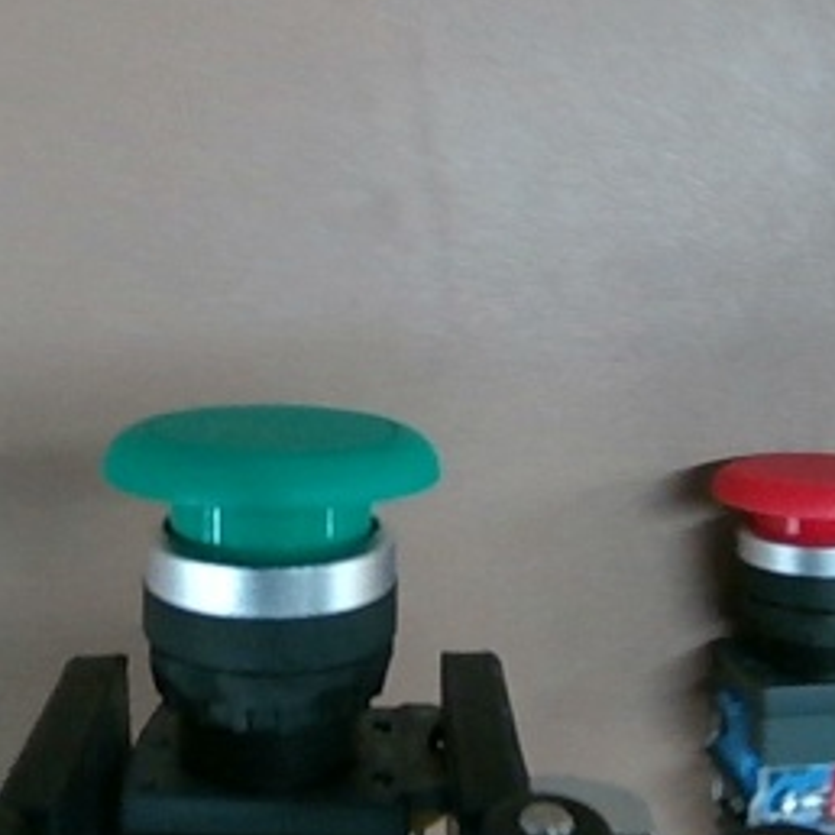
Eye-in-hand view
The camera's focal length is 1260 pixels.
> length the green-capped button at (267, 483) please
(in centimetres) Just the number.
3.4
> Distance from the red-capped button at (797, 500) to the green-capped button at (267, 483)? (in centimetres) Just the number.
13.3
